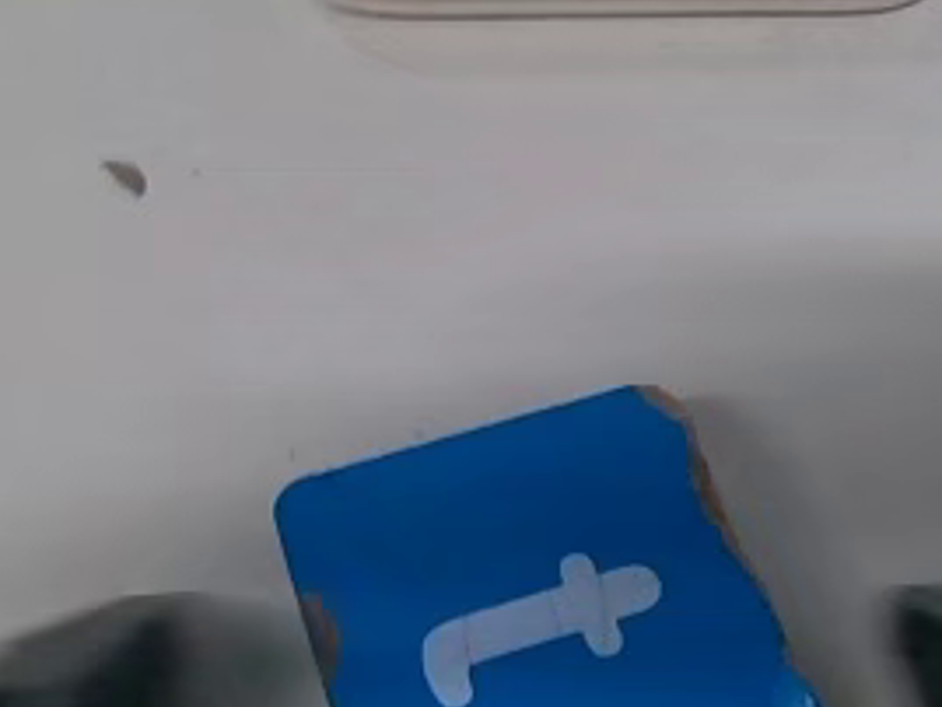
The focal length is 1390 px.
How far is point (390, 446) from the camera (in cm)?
10.6
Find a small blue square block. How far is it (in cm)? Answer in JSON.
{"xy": [562, 684], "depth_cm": 9.1}
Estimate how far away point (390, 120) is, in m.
0.12
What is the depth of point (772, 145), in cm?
11.6
